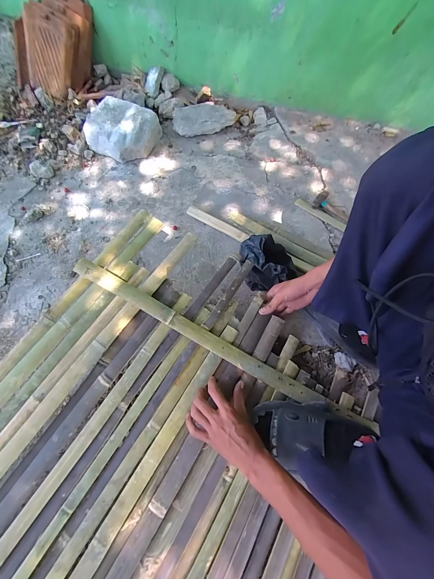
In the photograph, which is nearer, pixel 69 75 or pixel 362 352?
pixel 362 352

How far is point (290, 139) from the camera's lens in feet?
3.065

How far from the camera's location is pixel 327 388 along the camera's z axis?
0.632 meters

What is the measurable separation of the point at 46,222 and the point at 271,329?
83.5cm

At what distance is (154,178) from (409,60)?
887 mm

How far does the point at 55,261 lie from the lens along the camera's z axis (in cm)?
76.0

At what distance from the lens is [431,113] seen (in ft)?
2.796

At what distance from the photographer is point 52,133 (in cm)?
96.9

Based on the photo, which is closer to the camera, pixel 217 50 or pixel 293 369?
pixel 293 369

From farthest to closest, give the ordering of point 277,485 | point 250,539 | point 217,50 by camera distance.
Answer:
point 217,50, point 250,539, point 277,485

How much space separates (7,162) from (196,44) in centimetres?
87.0

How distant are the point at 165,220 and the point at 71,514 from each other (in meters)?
0.738

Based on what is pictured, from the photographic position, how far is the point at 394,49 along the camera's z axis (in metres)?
0.737

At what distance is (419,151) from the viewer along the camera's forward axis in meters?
0.259

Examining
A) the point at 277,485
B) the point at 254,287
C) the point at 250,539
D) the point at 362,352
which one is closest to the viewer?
the point at 277,485

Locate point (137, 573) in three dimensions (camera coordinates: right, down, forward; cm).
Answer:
(-13.5, 47.8, 42.8)

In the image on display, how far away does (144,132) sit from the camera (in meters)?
0.884

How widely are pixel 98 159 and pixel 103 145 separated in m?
0.067

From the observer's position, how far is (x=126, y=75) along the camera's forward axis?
109.8 cm

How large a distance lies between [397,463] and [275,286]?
400mm

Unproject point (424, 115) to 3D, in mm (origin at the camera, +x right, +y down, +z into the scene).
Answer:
(725, -612, 864)

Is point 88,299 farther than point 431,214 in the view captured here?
Yes

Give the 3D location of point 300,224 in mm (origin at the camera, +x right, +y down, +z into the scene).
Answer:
(268, -211, 791)
